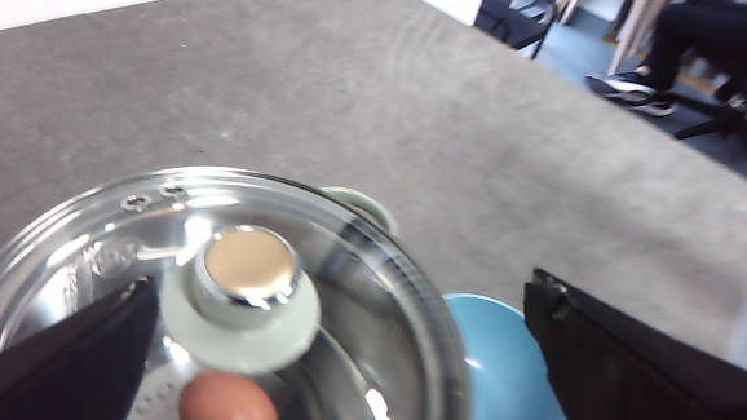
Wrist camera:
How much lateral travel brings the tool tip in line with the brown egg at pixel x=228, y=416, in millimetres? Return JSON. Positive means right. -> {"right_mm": -62}
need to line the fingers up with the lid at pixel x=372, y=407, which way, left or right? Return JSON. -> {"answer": "right"}
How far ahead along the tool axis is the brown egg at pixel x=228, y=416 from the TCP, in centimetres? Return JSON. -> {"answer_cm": 14.3}
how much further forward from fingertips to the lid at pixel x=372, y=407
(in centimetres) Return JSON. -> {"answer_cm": 16.4}
